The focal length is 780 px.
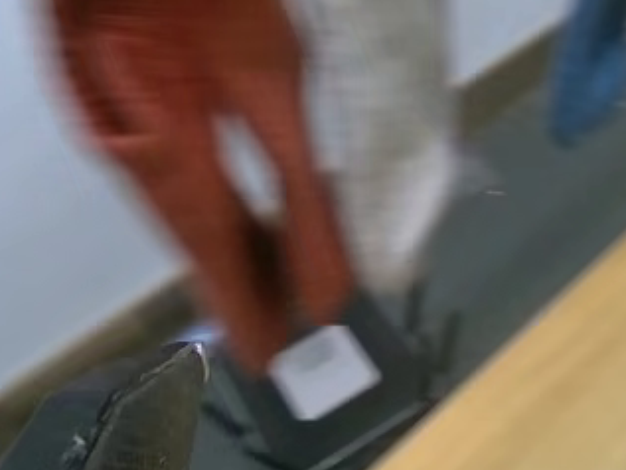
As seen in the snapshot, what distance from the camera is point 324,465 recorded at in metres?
0.961

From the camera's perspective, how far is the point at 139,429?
0.080m

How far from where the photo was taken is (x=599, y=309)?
26.8cm

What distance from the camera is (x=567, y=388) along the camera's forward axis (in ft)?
0.831

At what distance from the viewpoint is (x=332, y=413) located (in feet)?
3.281

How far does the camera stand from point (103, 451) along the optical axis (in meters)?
0.072

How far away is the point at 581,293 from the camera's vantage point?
27.3 centimetres

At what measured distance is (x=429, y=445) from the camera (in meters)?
0.254

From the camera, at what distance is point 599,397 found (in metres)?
0.248
